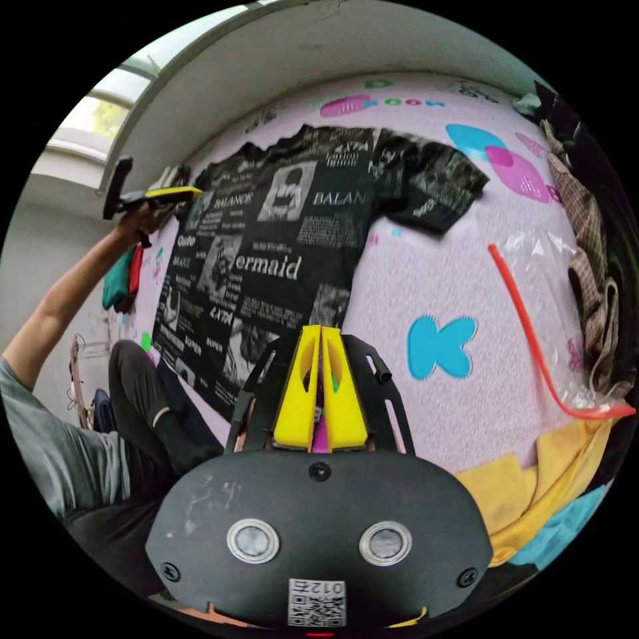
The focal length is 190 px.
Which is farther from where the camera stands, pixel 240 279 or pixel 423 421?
pixel 240 279

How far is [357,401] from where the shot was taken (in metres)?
0.07

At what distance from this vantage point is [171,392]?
1.338 ft

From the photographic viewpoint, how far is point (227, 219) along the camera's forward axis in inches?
14.40

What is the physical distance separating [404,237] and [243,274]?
0.28m

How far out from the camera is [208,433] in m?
0.35

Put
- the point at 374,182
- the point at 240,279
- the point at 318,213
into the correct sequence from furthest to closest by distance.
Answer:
the point at 240,279 → the point at 318,213 → the point at 374,182

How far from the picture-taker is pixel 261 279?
0.31 metres

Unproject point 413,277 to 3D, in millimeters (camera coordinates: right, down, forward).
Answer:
(123, -62, 221)

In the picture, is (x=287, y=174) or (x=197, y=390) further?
(x=197, y=390)

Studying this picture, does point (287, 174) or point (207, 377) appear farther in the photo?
point (207, 377)

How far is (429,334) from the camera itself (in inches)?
8.30

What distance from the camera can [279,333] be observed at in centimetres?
28.8

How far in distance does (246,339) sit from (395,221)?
0.31 metres

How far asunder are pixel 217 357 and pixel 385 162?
47.2cm

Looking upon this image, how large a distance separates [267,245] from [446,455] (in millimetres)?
441

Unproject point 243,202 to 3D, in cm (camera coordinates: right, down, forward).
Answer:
(-17.1, -27.9, 34.9)

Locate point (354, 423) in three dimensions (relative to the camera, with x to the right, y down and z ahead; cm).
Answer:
(1.3, 3.6, 6.3)

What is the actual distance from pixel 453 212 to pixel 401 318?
176mm

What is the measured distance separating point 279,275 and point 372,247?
0.15 m

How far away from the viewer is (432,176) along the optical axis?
0.20 meters

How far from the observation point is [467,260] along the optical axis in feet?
0.63

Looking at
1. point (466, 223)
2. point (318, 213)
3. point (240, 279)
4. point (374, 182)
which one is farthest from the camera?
point (240, 279)
